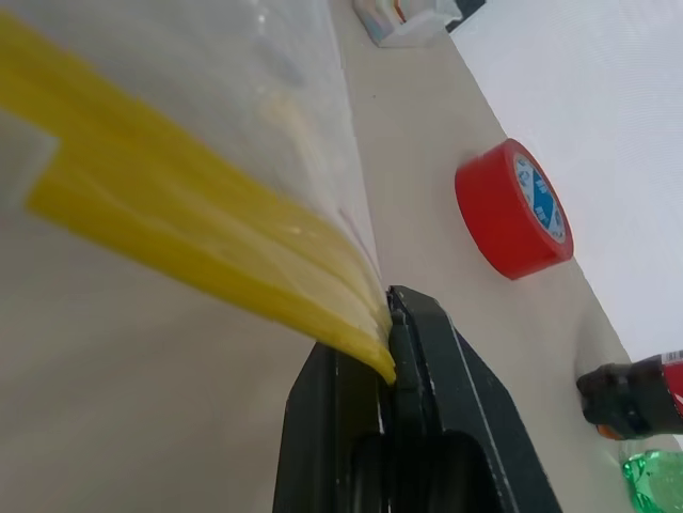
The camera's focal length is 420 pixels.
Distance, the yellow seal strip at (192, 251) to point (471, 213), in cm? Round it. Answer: Point (471, 213) lies at a distance from the yellow seal strip at (192, 251) of about 32 centimetres.
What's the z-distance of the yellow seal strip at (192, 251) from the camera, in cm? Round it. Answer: The image puts the yellow seal strip at (192, 251) at a depth of 8 centimetres.
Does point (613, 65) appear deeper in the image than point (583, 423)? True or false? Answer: True.
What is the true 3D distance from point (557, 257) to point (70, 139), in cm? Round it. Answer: The distance from point (557, 257) to point (70, 139) is 36 centimetres.
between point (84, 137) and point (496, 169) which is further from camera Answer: In this photo, of point (84, 137) and point (496, 169), the more distant one is point (496, 169).
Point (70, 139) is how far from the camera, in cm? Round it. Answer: Point (70, 139) appears at a camera distance of 8 centimetres.
